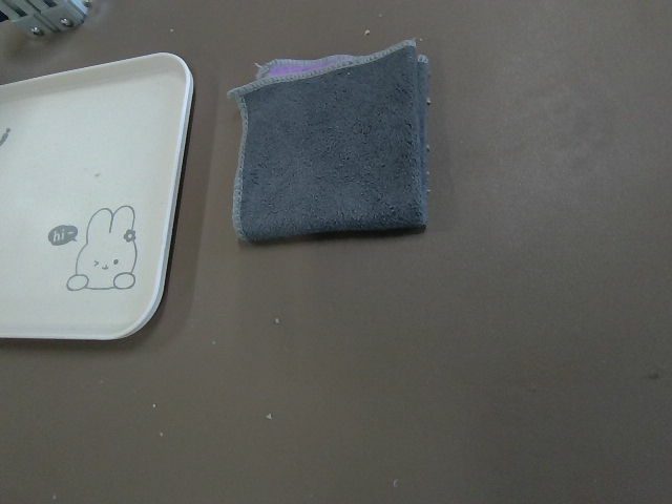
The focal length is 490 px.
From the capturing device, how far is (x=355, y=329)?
0.919ft

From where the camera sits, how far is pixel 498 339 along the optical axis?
0.837 feet

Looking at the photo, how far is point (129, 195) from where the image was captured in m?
0.359

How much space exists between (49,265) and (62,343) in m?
0.063

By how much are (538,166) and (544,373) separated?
0.113 metres

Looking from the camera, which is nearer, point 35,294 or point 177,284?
point 177,284

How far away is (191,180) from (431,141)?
170 mm

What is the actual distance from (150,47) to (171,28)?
2.3 centimetres

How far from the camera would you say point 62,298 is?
1.150 ft

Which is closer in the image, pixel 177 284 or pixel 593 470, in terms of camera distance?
pixel 593 470

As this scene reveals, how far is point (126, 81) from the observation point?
1.290 feet

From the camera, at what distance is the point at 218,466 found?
11.13 inches

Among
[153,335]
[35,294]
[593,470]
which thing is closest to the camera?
[593,470]

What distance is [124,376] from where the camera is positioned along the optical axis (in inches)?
12.57

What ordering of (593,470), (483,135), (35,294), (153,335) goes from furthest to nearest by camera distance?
1. (35,294)
2. (153,335)
3. (483,135)
4. (593,470)

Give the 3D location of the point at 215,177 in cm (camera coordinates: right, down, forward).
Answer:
(-8.6, -5.1, 34.2)

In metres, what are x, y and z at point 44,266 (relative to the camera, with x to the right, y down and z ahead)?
(-0.220, 0.012, 0.365)

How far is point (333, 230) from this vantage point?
11.58 inches

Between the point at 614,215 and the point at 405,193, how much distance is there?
110 millimetres

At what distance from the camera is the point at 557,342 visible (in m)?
0.246

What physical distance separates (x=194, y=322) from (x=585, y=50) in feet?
0.953

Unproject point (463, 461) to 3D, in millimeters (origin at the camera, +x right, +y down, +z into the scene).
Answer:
(63, 106, 244)
